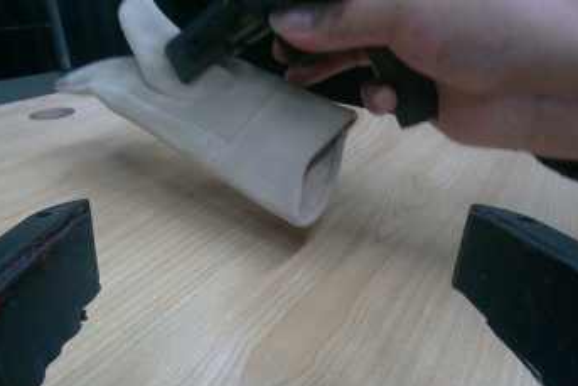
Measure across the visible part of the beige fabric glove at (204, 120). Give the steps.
Actual size ≈ 6.5 cm
Opposite edges: (186, 153), (239, 61)
Size in pixels = √((239 − 186)² + (153 − 61)²) = 106 px
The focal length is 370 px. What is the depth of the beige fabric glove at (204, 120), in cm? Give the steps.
Distance = focal length × actual size / size in pixels = 370 × 6.5 / 106 = 22.7 cm
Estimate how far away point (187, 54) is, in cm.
20.8
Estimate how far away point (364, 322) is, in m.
0.17
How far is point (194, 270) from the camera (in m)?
0.20
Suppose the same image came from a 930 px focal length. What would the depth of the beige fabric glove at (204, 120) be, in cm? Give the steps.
Distance = focal length × actual size / size in pixels = 930 × 6.5 / 106 = 57.0 cm
